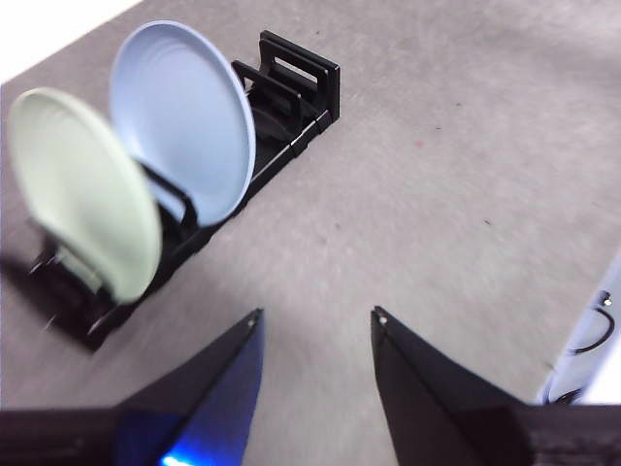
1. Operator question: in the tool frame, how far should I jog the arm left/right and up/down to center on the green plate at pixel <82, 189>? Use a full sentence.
The in-plane displacement from the gripper axis to the green plate at pixel <82, 189> amounts to 22.2 cm left and 3.6 cm down.
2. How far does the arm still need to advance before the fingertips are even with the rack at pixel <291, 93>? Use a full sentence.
The along-axis distance from the fingertips to the rack at pixel <291, 93> works out to 40.3 cm.
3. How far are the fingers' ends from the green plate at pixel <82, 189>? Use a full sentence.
The green plate at pixel <82, 189> lies roughly 36.8 cm from the fingertips.
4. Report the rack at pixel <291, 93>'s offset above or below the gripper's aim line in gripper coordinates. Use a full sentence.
The gripper's vertical error to the rack at pixel <291, 93>, expressed in its own frame, is 4.6 cm up.
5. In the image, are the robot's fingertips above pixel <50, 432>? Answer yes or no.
Yes.
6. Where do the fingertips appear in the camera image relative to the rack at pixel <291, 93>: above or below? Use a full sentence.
In the camera image, the fingertips are below the rack at pixel <291, 93>.
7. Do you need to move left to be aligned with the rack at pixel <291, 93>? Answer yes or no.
yes
